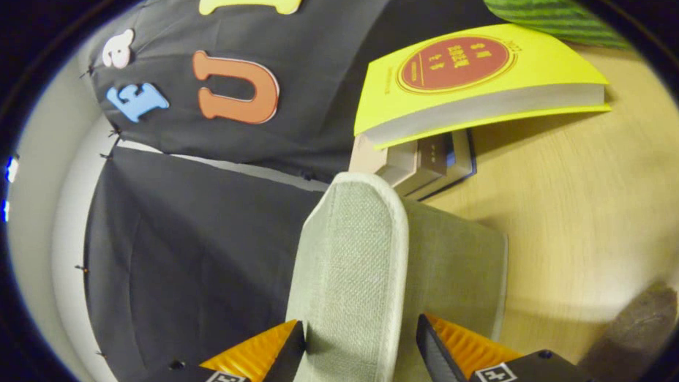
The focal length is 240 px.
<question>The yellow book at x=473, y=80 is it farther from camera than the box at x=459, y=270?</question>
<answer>yes</answer>
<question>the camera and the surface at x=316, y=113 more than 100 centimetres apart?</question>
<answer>no</answer>
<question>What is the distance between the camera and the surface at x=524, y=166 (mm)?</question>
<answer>roughly 195 millimetres</answer>
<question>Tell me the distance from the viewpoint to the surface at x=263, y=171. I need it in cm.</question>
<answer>roughly 99.5 centimetres</answer>
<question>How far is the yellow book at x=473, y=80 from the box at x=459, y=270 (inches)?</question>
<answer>roughly 7.5 inches</answer>
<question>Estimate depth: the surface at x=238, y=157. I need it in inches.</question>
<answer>roughly 35.7 inches</answer>
